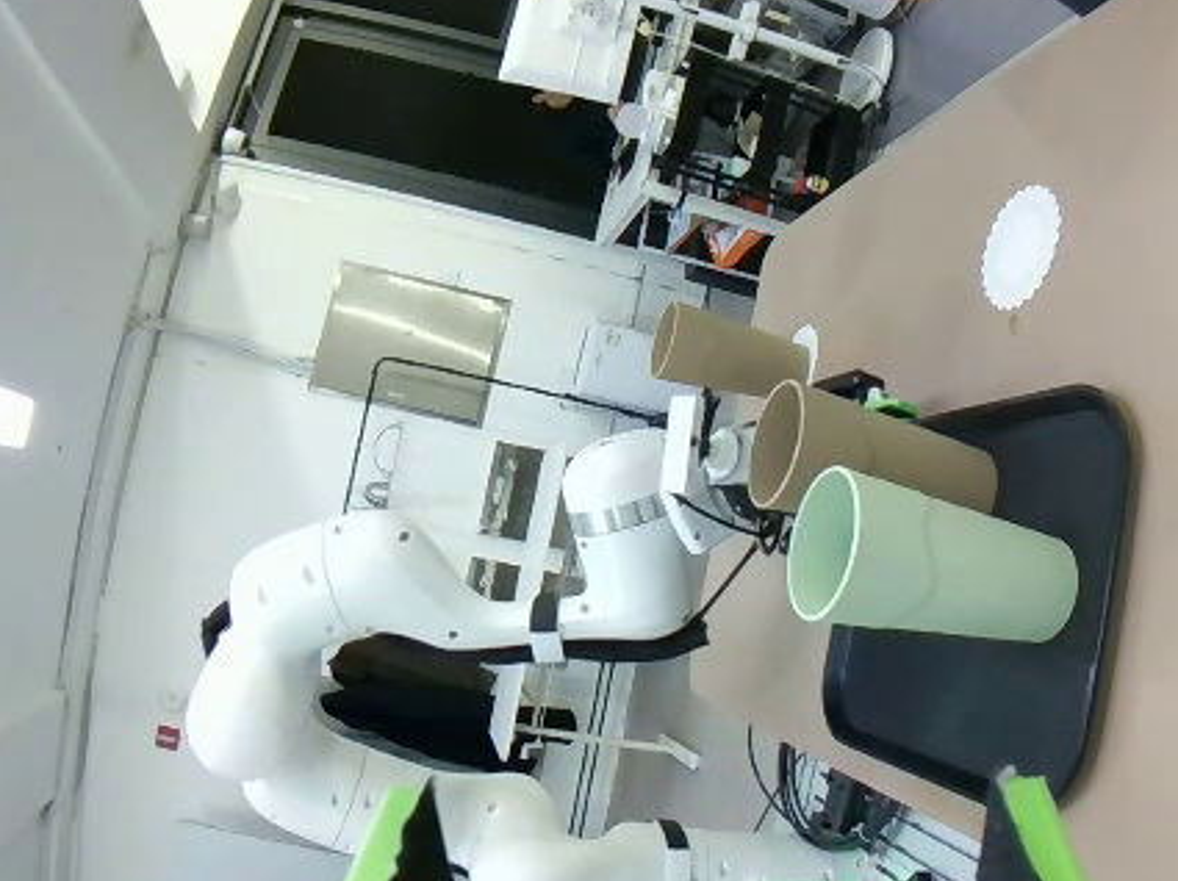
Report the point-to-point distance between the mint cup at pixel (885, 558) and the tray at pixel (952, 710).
0.210 m
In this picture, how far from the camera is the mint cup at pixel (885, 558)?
0.510 m
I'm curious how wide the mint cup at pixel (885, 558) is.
0.074 m
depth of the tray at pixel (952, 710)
0.664 m
